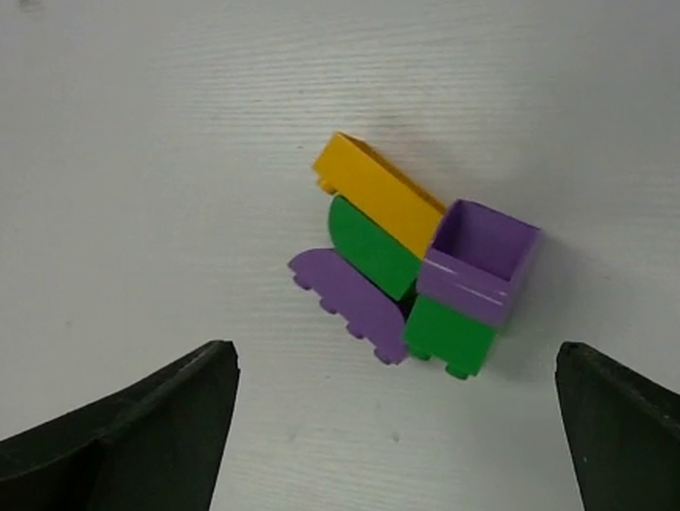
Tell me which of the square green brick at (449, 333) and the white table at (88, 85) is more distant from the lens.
The white table is more distant.
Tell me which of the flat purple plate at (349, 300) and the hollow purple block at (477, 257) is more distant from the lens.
The flat purple plate is more distant.
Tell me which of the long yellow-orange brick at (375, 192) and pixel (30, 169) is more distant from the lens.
Pixel (30, 169) is more distant.
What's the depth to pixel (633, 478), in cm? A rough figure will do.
Roughly 10 cm.
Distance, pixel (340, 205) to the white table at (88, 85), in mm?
173 mm
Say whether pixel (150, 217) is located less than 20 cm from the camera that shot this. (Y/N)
N
